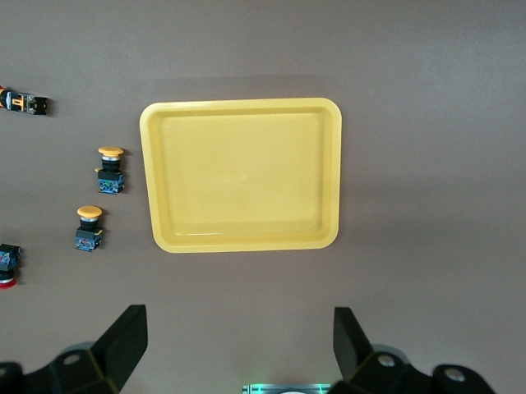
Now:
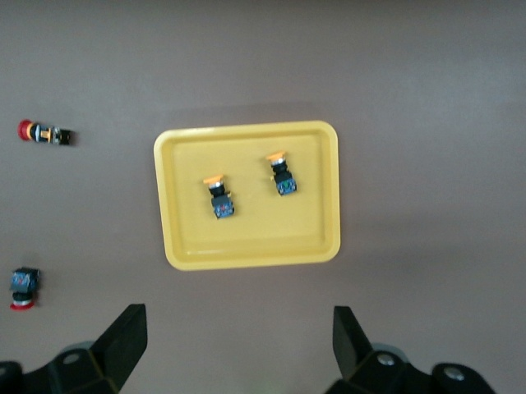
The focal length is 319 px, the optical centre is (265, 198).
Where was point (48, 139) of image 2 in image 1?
[21, 107]
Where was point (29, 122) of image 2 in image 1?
[1, 88]
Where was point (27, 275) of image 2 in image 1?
[7, 253]
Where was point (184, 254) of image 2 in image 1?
[173, 235]
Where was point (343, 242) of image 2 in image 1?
[342, 226]
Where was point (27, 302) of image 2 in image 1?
[9, 280]
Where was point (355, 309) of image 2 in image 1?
[349, 295]
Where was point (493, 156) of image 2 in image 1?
[507, 142]
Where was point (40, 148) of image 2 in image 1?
[13, 117]
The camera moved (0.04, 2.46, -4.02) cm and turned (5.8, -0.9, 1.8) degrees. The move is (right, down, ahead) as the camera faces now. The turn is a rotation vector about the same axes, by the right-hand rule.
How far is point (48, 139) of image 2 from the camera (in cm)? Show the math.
In image 1: (21, 107)
Lens distortion: small
Without the rotation = (21, 107) rotated by (-5.8, 0.9, -1.8) degrees = (32, 149)
Disparity in x = 32 - 48 = -16 px
Pixels from centre = 32 - 265 = -233 px
Depth = (focal length * move right - pixels from centre * move ahead) / disparity = (319 * 0.04 - (-233) * (-4.02)) / (-16) = (12.76 - 936.66) / (-16) = -923.9 / (-16) = 57.7 cm
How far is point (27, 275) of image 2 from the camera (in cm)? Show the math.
In image 1: (7, 253)
Lens distortion: small
Without the rotation = (7, 253) rotated by (-5.8, 0.9, -1.8) degrees = (11, 294)
Disparity in y = 294 - 275 = 19 px
Pixels from centre = 294 - 198 = 96 px
Depth = (focal length * move down - pixels from centre * move ahead) / disparity = (319 * 2.46 - 96 * (-4.02)) / 19 = (784.74 - (-385.92)) / 19 = 1170.66 / 19 = 61.6 cm
